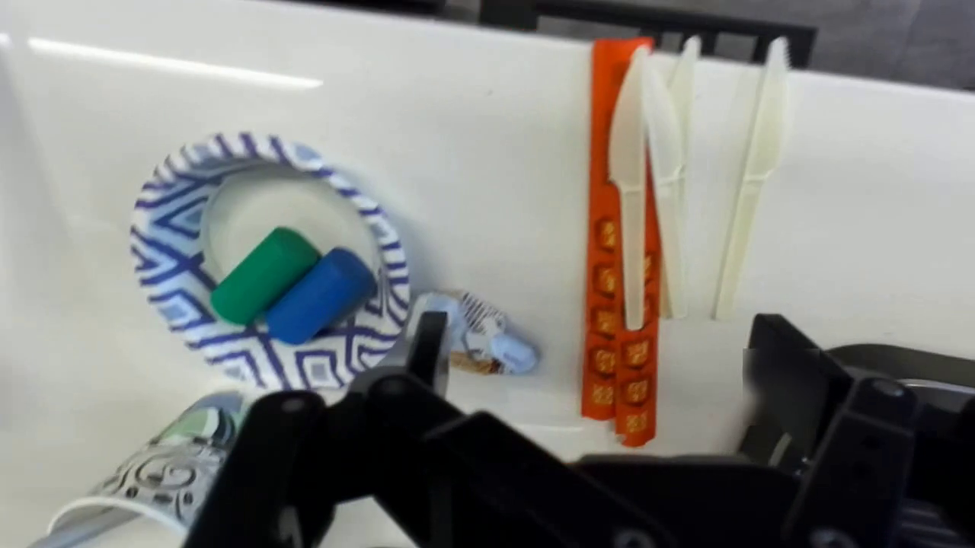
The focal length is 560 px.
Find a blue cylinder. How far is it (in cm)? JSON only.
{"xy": [337, 286], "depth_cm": 30.6}
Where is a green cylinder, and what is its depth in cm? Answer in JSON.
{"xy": [282, 257], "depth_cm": 30.5}
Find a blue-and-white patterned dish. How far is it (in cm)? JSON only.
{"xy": [320, 364], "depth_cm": 32.7}
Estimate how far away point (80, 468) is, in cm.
42.8
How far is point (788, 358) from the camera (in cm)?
13.8
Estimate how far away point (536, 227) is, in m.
0.307
